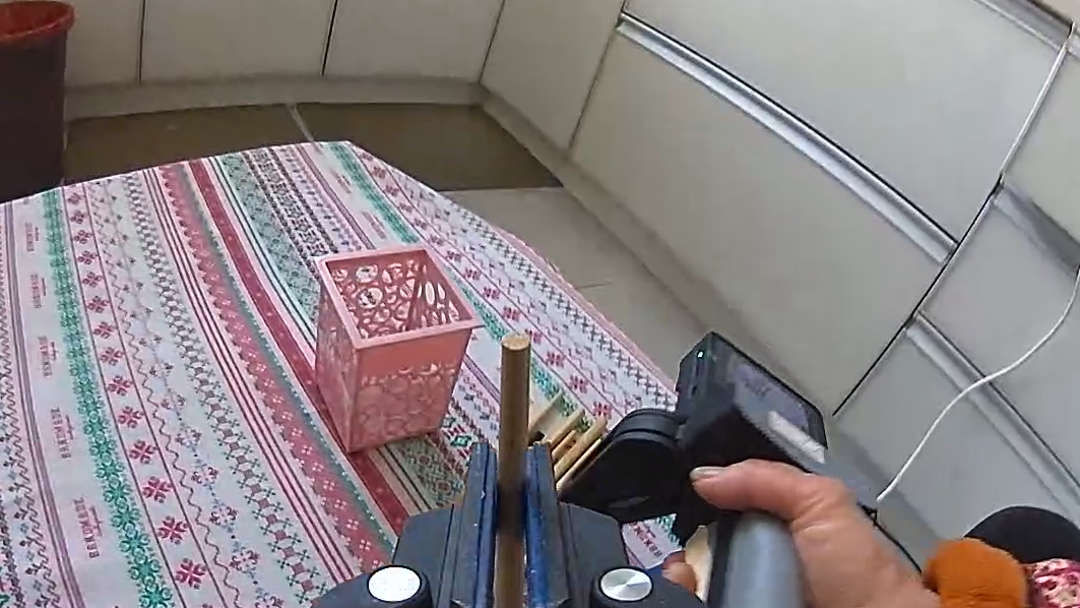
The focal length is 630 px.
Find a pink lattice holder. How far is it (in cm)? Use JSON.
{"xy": [388, 345], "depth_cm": 32.3}
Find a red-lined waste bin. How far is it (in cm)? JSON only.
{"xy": [20, 74], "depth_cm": 66.6}
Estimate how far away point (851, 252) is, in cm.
79.4
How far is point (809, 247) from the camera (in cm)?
85.2
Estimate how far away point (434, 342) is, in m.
0.341
